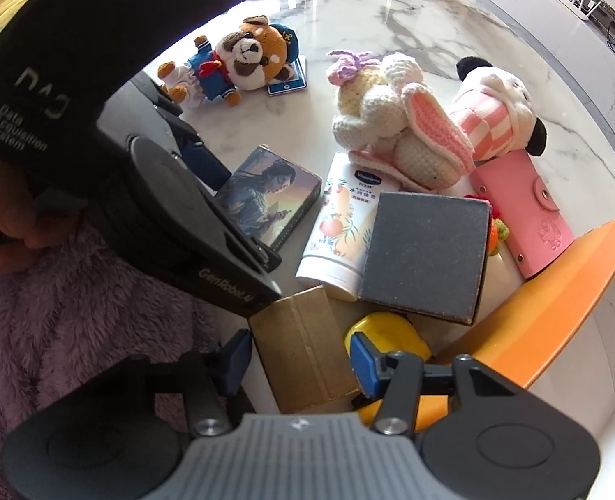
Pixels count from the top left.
**Pixel <318, 134> and pixel <327, 203>: which one is nearer to the camera?**
Pixel <327, 203>

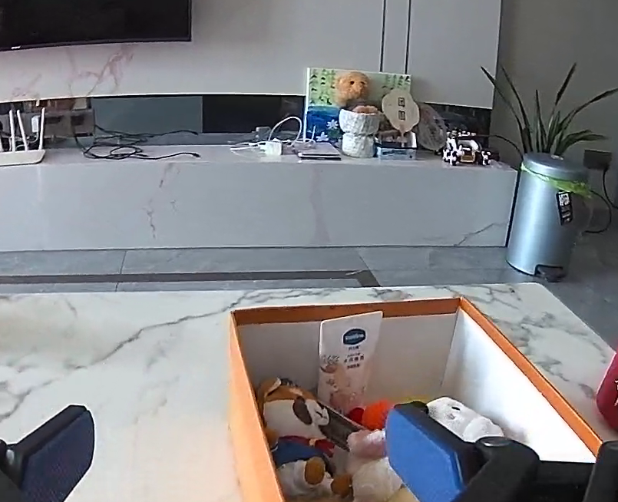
**Pixel <272, 113> and pixel <64, 165>: which one is nearer to the camera?**
Pixel <64, 165>

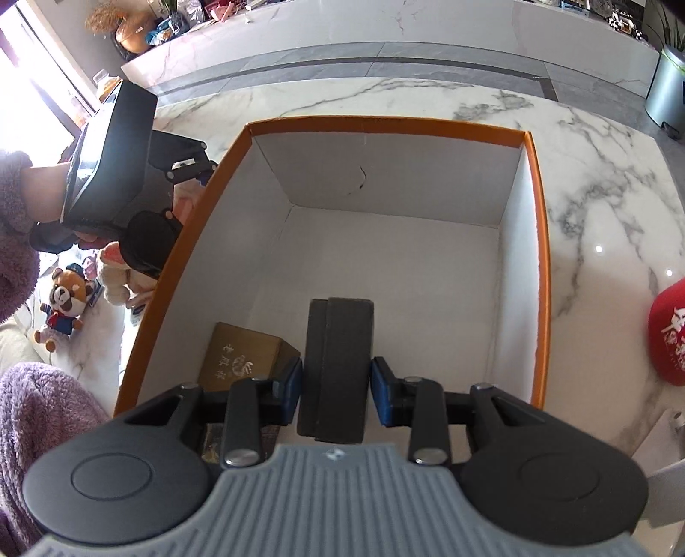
**Pixel <379, 136> and pixel <537, 71>: which one is nearer to the camera?**
Pixel <379, 136>

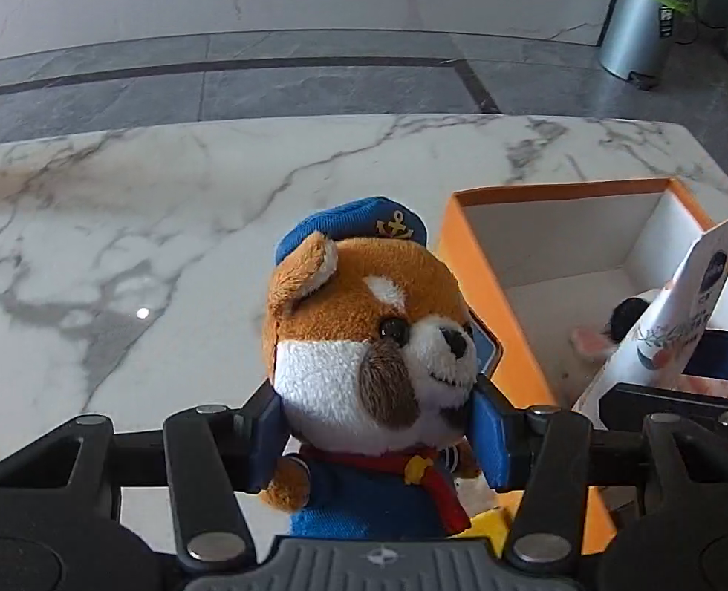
**Pixel <334, 268> and pixel <647, 63>: which one is nearer to the camera?**
Pixel <334, 268>

